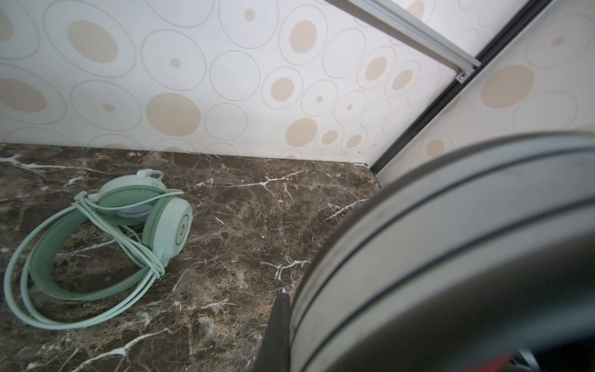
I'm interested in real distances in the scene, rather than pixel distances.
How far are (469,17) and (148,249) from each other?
2.698 feet

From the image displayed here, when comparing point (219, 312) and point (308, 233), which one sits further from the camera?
point (308, 233)

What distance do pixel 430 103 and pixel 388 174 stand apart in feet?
0.924

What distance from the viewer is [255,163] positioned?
61.1 cm

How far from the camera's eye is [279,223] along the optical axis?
529 millimetres

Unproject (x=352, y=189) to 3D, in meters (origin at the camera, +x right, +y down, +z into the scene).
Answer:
(0.204, 0.012, 0.738)

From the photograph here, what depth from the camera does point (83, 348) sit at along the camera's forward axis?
0.930 ft

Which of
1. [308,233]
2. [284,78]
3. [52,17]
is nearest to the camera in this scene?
[52,17]

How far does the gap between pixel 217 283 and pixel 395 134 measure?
75.6 centimetres

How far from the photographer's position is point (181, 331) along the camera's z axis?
1.099ft

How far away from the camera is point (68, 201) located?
1.215ft

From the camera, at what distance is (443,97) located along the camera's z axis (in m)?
0.687

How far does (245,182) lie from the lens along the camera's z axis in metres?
0.559

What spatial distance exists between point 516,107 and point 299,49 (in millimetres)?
610

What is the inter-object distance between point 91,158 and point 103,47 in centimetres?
21.2

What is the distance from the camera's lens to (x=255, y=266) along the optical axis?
1.456 ft

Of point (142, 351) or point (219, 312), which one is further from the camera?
point (219, 312)

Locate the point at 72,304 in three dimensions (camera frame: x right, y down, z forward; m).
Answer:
(-0.324, 0.162, 0.302)

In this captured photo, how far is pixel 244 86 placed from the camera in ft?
1.520

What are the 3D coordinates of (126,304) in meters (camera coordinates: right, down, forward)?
(-0.249, 0.164, 0.307)

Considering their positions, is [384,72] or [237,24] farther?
[384,72]

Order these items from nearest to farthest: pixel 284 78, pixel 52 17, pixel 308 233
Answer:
pixel 52 17 < pixel 284 78 < pixel 308 233

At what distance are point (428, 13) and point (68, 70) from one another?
70.5 cm
